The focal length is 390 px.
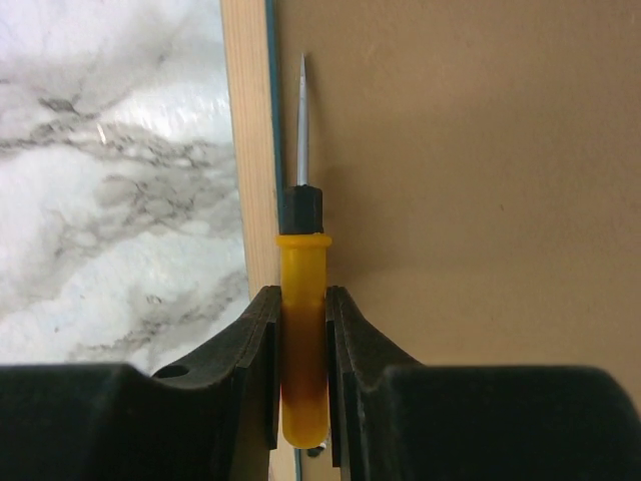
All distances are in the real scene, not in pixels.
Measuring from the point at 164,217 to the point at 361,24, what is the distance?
0.111 m

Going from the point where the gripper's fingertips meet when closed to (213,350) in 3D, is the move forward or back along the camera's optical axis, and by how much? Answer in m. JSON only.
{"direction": "back", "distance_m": 0.064}

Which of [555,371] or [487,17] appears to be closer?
[555,371]

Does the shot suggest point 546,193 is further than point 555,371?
Yes

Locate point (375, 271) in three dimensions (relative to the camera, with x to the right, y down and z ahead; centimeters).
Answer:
(2.2, 1.2, 16.7)

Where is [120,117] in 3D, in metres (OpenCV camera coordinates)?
(-0.081, -0.050, 0.157)

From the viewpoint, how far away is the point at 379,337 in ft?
0.303

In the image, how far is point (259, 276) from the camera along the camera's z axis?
17.5 cm

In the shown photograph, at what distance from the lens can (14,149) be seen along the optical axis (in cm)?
16.6

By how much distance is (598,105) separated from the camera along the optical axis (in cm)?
13.5

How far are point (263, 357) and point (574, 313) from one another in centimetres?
14.7

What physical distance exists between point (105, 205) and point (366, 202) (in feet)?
0.376

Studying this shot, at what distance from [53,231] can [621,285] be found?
25.0cm

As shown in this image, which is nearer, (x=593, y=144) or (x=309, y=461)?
(x=593, y=144)

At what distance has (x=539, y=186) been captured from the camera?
14.7cm

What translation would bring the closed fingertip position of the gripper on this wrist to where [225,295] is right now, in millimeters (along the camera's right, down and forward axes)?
(-40, 5, 37)

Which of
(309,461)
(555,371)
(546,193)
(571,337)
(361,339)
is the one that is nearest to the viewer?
(555,371)

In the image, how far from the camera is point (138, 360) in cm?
20.7

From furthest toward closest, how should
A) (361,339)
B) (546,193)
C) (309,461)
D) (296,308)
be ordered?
(309,461)
(546,193)
(296,308)
(361,339)

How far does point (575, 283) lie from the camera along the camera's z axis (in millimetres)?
161

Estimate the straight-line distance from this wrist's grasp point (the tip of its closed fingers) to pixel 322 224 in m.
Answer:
0.031

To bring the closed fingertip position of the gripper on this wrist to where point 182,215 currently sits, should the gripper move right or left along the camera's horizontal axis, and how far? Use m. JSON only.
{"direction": "left", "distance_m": 0.055}

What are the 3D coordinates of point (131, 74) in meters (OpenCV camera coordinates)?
(-0.074, -0.064, 0.150)

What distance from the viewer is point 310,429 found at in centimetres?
12.1

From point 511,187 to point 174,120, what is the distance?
13.3 centimetres

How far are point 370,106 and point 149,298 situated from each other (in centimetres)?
13.6

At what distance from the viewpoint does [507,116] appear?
0.139 m
